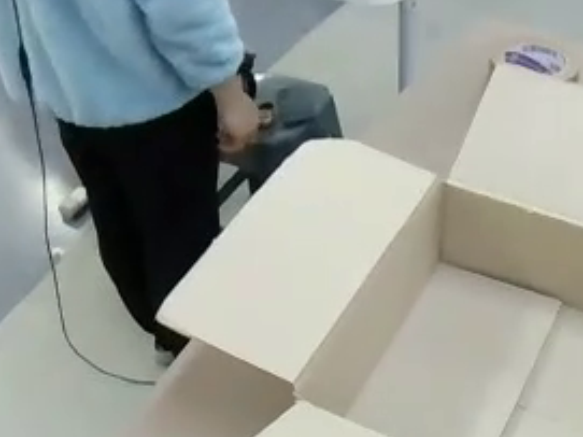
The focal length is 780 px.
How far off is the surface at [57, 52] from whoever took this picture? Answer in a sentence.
Looking through the camera, the surface at [57, 52] is about 106 centimeters away.
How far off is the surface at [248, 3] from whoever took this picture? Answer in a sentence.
Looking through the camera, the surface at [248, 3] is about 304 centimeters away.
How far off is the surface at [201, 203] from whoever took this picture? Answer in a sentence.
Looking through the camera, the surface at [201, 203] is about 137 centimeters away.
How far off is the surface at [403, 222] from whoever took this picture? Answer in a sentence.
Looking through the camera, the surface at [403, 222] is about 62 centimeters away.
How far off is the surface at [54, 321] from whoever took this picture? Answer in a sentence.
Looking through the camera, the surface at [54, 321] is about 190 centimeters away.
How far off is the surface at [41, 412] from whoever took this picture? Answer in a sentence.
Looking through the camera, the surface at [41, 412] is about 170 centimeters away.
